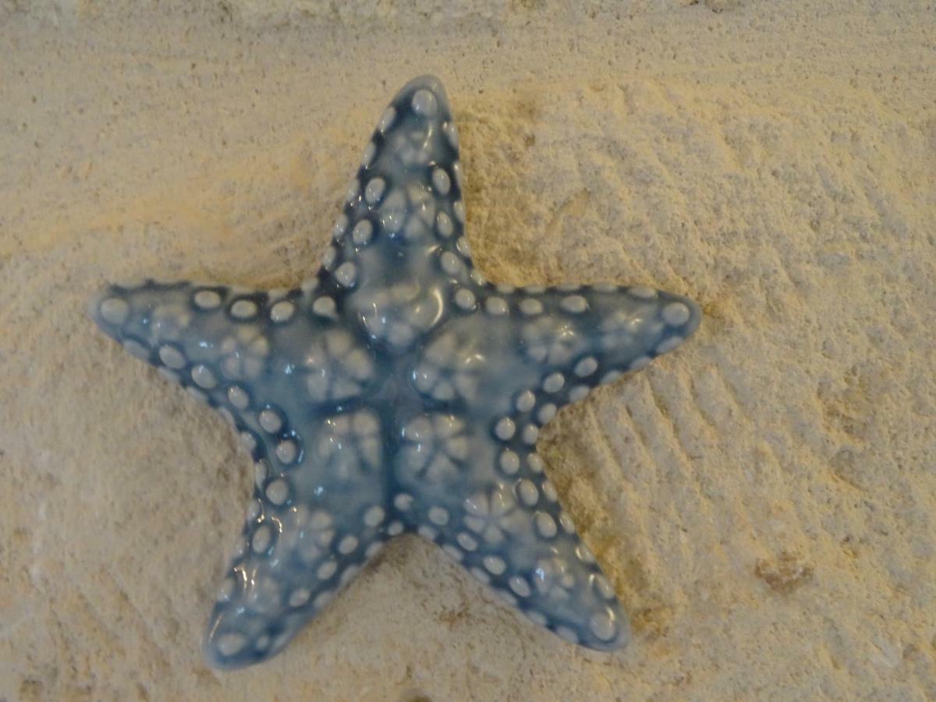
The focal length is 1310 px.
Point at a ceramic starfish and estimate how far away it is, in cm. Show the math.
Pixel: (396, 399)
Endpoints: (387, 109), (532, 619)
Apparent size = √((532 - 387)² + (619 - 109)²) = 530 px
True size ≈ 9.8 cm
Depth = focal length · true size / apparent size = 1310 · 9.8 / 530 = 24.2 cm
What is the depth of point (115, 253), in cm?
26.3
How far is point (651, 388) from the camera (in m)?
0.259
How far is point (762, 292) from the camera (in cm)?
26.0
